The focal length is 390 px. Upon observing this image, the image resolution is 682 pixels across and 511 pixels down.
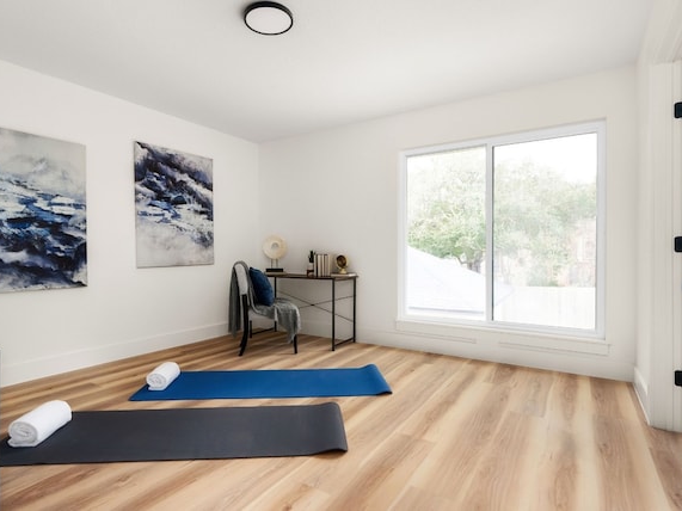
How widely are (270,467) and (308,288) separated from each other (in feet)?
10.2

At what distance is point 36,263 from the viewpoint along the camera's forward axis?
309 cm

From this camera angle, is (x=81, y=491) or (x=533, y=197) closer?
(x=81, y=491)

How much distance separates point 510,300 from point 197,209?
3507 millimetres

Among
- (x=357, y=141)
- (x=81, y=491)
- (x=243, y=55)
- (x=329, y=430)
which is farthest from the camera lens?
(x=357, y=141)

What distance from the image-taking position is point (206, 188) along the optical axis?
455cm

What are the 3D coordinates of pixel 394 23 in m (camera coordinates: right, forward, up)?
(0.35, 2.54, 1.52)

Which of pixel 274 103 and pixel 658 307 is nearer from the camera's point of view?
pixel 658 307

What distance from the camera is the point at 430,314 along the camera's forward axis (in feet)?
13.9

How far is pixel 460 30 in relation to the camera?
2.63m

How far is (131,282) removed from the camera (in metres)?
3.84

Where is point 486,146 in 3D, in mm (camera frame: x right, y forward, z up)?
(1440, 3878, 1083)

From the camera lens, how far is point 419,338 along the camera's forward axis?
4.16 meters

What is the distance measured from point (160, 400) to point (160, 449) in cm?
75

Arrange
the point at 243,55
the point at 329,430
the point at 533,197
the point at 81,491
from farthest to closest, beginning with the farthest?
the point at 533,197 → the point at 243,55 → the point at 329,430 → the point at 81,491

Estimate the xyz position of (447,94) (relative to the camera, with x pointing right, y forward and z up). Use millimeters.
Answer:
(1015, 3739, 1540)

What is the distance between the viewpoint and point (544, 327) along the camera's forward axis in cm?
361

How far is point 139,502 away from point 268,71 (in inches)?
119

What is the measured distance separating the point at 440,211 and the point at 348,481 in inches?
119

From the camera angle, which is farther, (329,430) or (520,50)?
(520,50)

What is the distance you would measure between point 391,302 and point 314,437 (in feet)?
7.64

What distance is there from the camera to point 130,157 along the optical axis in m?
3.81

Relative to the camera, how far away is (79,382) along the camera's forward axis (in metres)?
3.04
